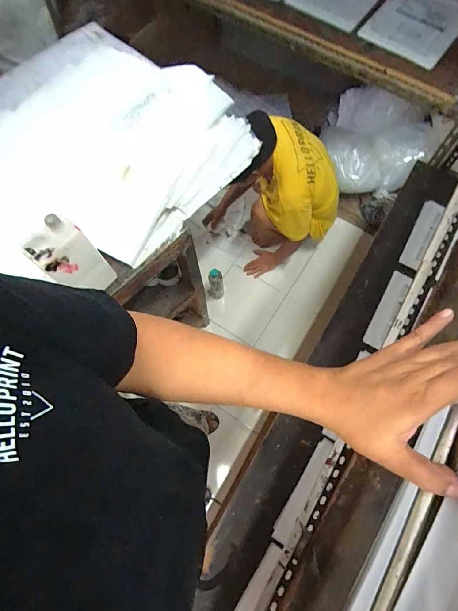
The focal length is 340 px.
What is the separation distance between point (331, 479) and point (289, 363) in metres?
0.343

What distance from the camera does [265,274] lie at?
1.684 meters

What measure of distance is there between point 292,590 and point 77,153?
1.227m

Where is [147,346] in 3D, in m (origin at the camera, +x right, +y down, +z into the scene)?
(-0.087, 0.044, 0.361)

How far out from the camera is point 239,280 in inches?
67.17

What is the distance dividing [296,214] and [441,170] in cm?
55.7

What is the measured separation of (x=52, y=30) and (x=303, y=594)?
2.175 meters

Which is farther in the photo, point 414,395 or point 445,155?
point 445,155

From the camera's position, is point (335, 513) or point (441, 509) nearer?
point (441, 509)

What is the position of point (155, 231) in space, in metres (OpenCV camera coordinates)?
(-0.172, -0.172, 0.794)

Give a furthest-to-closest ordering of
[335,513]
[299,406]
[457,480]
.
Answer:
[335,513] > [299,406] > [457,480]

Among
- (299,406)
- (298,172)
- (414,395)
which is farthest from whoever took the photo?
(298,172)

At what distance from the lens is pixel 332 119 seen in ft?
6.463

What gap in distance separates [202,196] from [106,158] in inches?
16.38

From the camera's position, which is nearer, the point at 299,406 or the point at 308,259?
the point at 299,406

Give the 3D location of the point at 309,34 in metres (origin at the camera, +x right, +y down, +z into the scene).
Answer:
(0.317, -1.068, 1.338)

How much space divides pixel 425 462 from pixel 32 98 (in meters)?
1.239

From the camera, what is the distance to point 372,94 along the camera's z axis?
1.667m

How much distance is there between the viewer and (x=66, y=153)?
1.092 metres

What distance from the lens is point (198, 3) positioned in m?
1.211

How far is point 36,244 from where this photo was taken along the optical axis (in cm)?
54.8

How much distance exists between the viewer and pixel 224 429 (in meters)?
1.440

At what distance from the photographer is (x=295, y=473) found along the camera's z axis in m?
0.935
